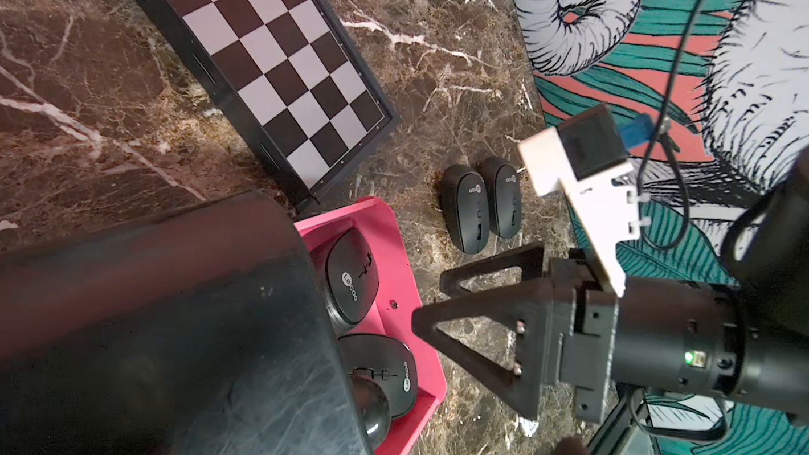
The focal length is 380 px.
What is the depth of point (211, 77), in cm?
28.0
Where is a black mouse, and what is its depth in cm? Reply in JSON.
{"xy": [464, 195], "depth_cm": 42.1}
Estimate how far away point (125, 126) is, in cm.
26.6
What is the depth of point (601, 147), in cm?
18.1
